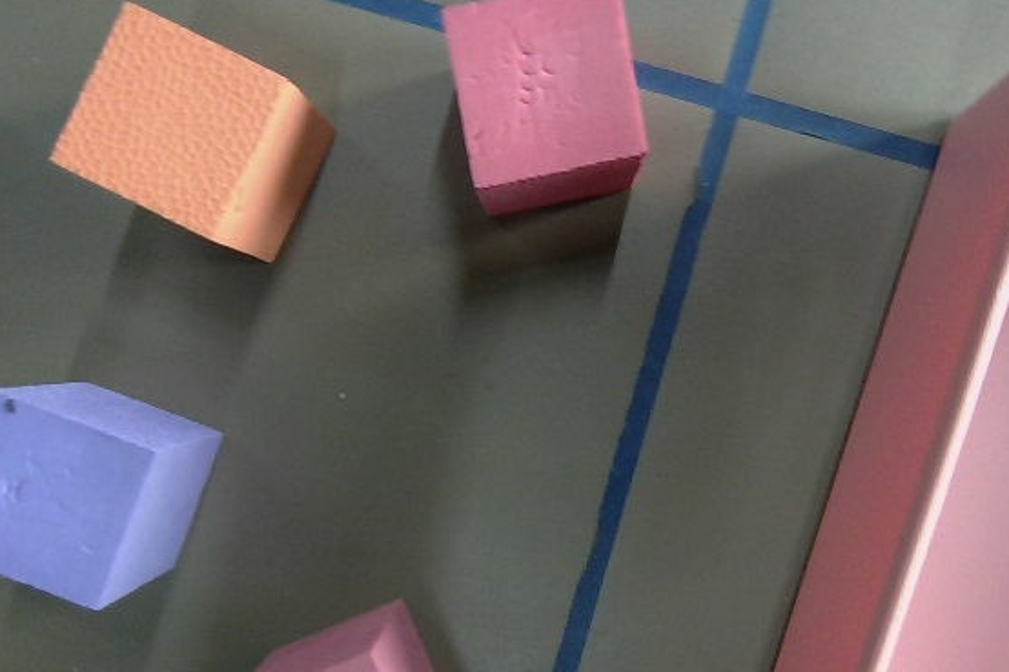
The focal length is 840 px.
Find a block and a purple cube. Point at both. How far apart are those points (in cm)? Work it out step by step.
Block: at (184, 126), depth ≈ 28.1 cm
Purple cube: at (95, 476), depth ≈ 28.7 cm
Offset across the image ≈ 12.2 cm
Depth offset = 28.7 − 28.1 = 0.6 cm
Distance = √(offset across the image² + depth offset²) = √(12.2² + 0.6²) = 12.2 cm
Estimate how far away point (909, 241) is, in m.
0.34
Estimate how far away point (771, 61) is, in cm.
33.9
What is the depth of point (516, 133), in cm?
28.4
